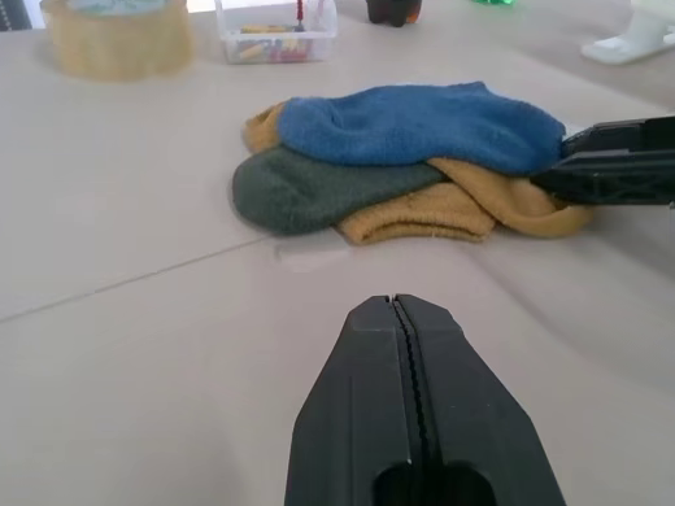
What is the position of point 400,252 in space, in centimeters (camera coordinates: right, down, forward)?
(3.1, 0.0, 25.5)

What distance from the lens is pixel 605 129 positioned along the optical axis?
0.944 ft

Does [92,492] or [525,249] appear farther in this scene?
[525,249]

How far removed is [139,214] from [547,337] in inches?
8.26

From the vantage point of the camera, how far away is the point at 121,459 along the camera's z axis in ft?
0.53

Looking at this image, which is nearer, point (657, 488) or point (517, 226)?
point (657, 488)

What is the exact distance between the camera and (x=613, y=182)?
0.26 meters

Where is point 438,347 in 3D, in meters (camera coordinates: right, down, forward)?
(0.015, 0.014, 0.074)

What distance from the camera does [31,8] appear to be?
653mm

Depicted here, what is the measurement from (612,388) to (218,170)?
9.30 inches

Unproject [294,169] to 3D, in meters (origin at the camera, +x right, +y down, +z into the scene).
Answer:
(-0.023, -0.045, 0.280)

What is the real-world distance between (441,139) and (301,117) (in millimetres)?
82

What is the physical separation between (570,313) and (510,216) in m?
0.06

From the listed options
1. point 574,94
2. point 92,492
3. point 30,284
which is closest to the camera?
point 92,492

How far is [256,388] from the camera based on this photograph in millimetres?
187

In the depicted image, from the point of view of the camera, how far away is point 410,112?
0.31 metres

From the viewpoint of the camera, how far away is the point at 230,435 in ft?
0.56

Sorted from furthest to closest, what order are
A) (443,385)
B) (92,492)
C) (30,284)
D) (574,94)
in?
(574,94) → (30,284) → (92,492) → (443,385)

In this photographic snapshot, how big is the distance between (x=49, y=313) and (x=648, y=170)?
27.7cm

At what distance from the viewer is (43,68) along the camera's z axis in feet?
1.44

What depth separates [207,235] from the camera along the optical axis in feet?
0.85

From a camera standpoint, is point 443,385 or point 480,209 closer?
point 443,385

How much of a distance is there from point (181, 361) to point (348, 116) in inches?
7.48
